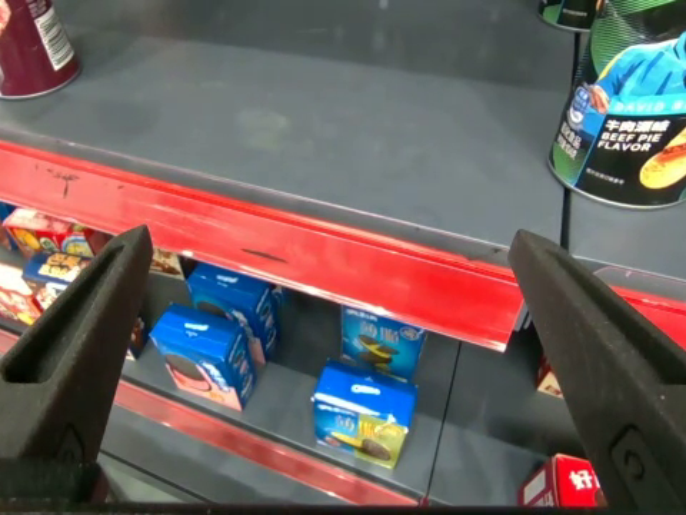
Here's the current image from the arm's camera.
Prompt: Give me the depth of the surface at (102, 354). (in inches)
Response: 3.4 in, roughly.

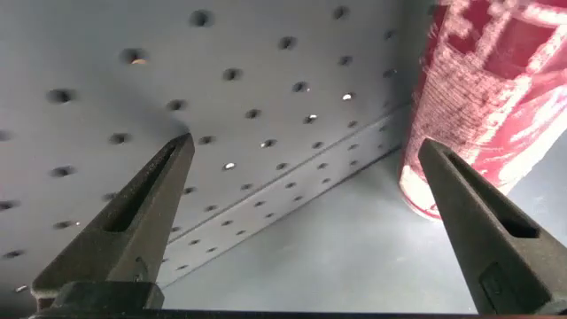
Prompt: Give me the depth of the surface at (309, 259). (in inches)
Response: 8.3 in, roughly.

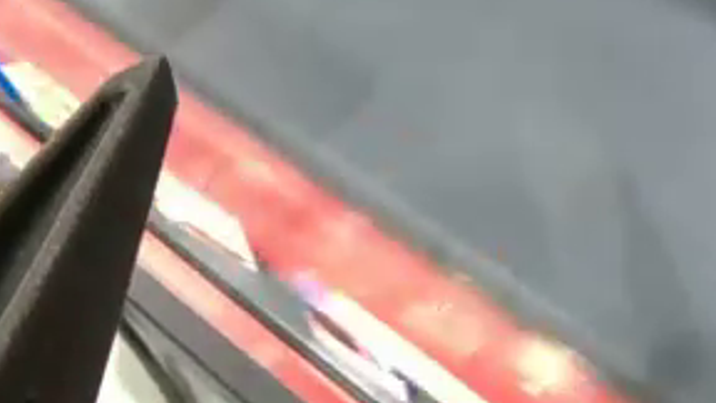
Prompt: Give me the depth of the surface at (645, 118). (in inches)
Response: 11.6 in, roughly.

